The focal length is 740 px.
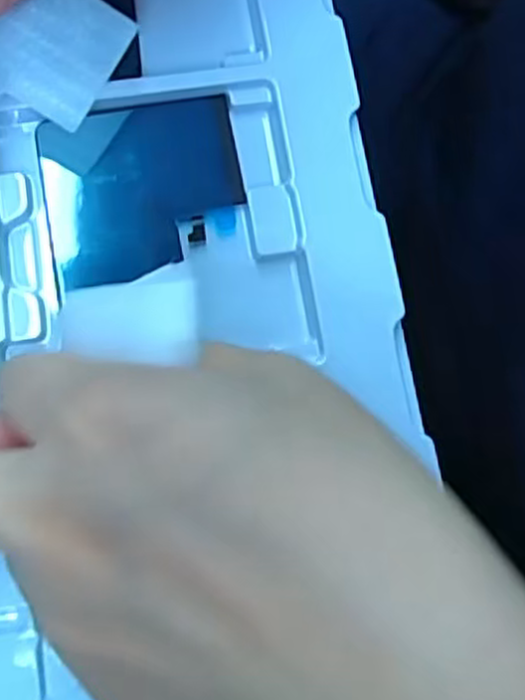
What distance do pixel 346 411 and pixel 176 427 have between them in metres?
0.038

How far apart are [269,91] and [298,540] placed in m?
0.155

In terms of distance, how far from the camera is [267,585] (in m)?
0.149

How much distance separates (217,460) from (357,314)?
0.100m

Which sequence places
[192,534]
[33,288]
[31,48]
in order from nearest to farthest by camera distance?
[192,534]
[31,48]
[33,288]

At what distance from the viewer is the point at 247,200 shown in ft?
0.804

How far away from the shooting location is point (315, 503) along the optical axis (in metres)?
0.151

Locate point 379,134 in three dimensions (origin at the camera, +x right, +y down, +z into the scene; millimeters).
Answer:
(66, -124, 421)

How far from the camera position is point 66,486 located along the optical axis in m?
0.160

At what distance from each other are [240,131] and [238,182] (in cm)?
1.9

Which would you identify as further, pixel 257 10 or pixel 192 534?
pixel 257 10

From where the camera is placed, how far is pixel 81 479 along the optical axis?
6.23 inches

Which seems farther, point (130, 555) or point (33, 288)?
point (33, 288)

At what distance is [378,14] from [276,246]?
27.7cm

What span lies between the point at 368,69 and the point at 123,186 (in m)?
0.256

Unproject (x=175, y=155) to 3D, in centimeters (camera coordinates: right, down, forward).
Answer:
(-2.9, -6.6, 24.2)

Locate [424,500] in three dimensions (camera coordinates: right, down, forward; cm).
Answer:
(3.0, 2.8, 16.0)

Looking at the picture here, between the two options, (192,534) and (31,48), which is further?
(31,48)

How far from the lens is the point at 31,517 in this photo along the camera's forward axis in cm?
16.3

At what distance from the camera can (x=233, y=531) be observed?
0.493 ft

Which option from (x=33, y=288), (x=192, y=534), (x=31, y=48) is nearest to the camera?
(x=192, y=534)

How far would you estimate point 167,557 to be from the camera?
15.4 centimetres

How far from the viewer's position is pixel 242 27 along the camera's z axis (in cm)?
24.7
